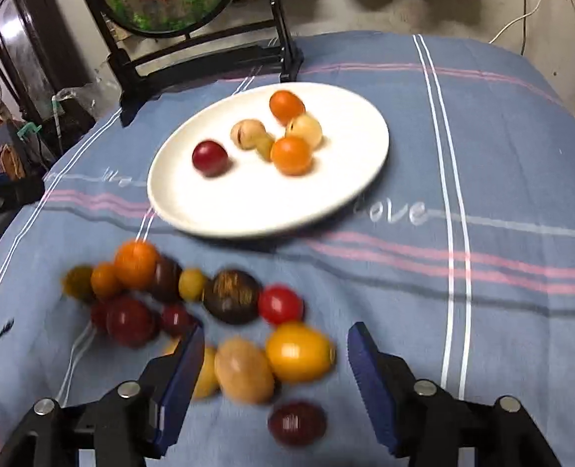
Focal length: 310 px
Farther one, point <291, 23> or point <466, 172>? Point <291, 23>
Farther one, point <279, 400> or point <53, 147>? Point <53, 147>
Farther one, point <326, 385> or point <363, 72>? Point <363, 72>
I'd like the distance from the camera to point <92, 277>. 24.5 centimeters
